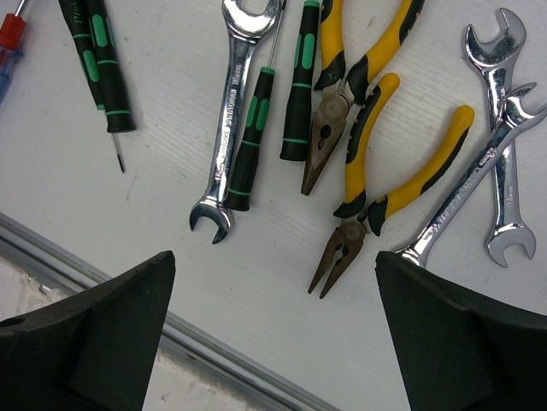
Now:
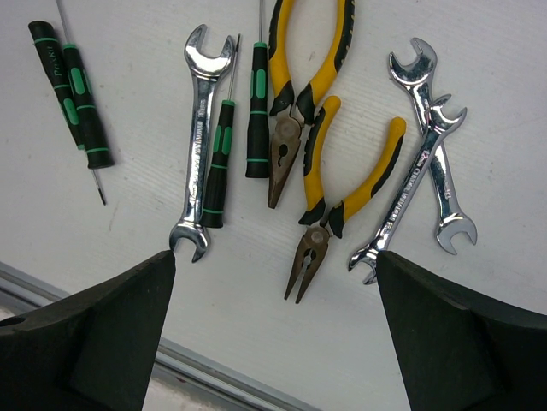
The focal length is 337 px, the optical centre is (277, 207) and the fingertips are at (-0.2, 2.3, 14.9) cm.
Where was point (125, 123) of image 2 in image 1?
[150, 84]
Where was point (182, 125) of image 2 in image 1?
[213, 92]
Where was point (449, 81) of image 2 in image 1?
[535, 67]
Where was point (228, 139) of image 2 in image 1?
[264, 113]
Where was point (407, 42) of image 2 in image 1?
[491, 13]
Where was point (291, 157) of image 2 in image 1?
[334, 140]
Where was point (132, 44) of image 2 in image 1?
out of view
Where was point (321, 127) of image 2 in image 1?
[374, 109]
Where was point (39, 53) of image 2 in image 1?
out of view
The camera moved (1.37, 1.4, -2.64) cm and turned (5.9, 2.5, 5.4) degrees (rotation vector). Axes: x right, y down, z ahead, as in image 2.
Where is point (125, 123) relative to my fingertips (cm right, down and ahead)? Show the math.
In image 1: (150, 84)
Lens distortion: small
Corrected for the turn = (150, 84) rotated by (-5.9, -2.5, -5.4) degrees = (128, 133)
Parallax in y = 133 - 123 = 10 px
Pixels from centre = 133 - 207 = -74 px
Depth = (focal length * move down - pixels from centre * move ahead) / parallax = (337 * 1.4 - (-74) * (-2.64)) / 10 = (471.8 - 195.36) / 10 = 276.44 / 10 = 27.6 cm
Right of the camera = (x - centre x) * depth / focal length = (125 - 277) * 27.6 / 337 = -12.4 cm
Down from the camera = (y - centre y) * depth / focal length = (123 - 207) * 27.6 / 337 = -6.9 cm
Offset = (right, down, depth) - fingertips = (-12.4, -6.9, 27.6) - (-0.2, 2.3, 14.9) = (-12.2, -9.2, 12.7) cm
Between the fingers? no
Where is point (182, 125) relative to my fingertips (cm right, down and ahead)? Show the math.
In image 1: (213, 92)
Lens distortion: small
Corrected for the turn = (213, 92) rotated by (-5.9, -2.5, -5.4) degrees = (191, 136)
Parallax in y = 136 - 125 = 11 px
Pixels from centre = 136 - 207 = -71 px
Depth = (focal length * move down - pixels from centre * move ahead) / parallax = (337 * 1.4 - (-71) * (-2.64)) / 11 = (471.8 - 187.44) / 11 = 284.36 / 11 = 25.9 cm
Right of the camera = (x - centre x) * depth / focal length = (182 - 277) * 25.9 / 337 = -7.3 cm
Down from the camera = (y - centre y) * depth / focal length = (125 - 207) * 25.9 / 337 = -6.3 cm
Offset = (right, down, depth) - fingertips = (-7.3, -6.3, 25.9) - (-0.2, 2.3, 14.9) = (-7.1, -8.6, 11.0) cm
Between the fingers? no
